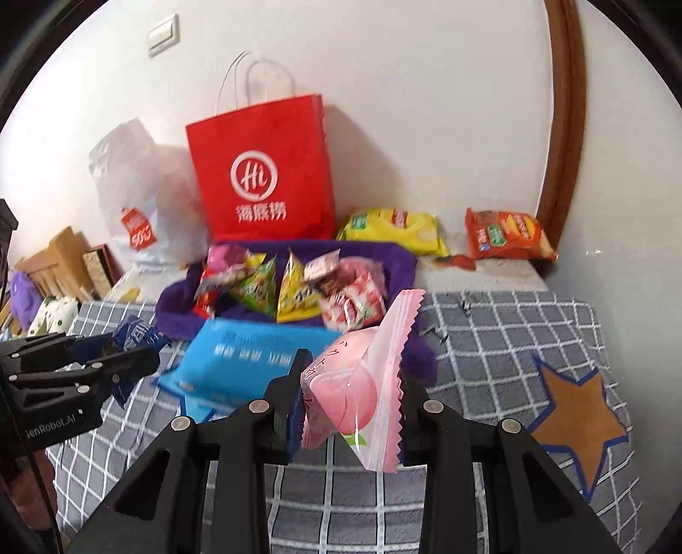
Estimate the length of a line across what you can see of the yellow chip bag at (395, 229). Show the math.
Real span ≈ 16.7 cm
Edges: (348, 220), (441, 238)
Span in pixels = sqrt((441 - 348)^2 + (238 - 220)^2) = 95 px
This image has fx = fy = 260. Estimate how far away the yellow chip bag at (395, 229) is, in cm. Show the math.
Depth = focal length * real span / span in pixels = 260 * 16.7 / 95 = 45.7 cm
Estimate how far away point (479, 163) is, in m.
0.420
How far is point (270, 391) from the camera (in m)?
0.086
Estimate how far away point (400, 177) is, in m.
0.460
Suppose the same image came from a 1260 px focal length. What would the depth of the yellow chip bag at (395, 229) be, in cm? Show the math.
Depth = focal length * real span / span in pixels = 1260 * 16.7 / 95 = 221.5 cm
